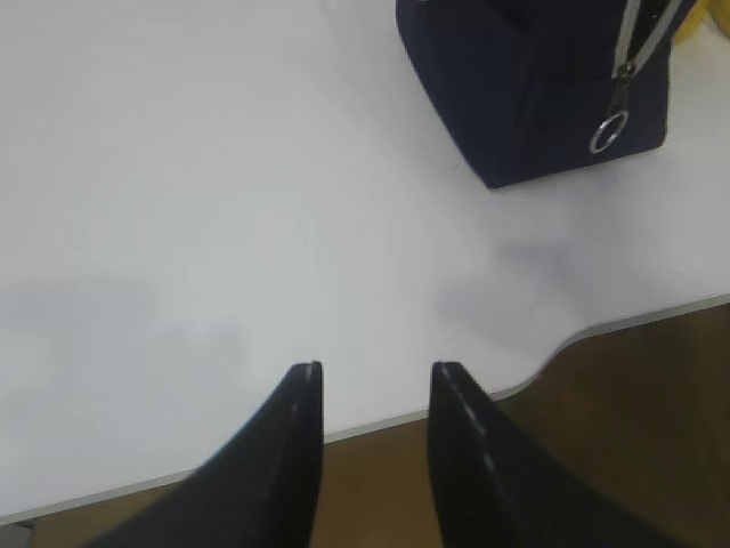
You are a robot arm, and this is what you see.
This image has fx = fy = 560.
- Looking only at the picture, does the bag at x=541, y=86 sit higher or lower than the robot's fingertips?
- higher
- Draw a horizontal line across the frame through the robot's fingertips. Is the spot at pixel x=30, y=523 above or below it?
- below
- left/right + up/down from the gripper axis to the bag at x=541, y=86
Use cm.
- right: 10 centimetres and up: 5 centimetres
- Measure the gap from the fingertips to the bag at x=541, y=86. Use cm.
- 26 centimetres
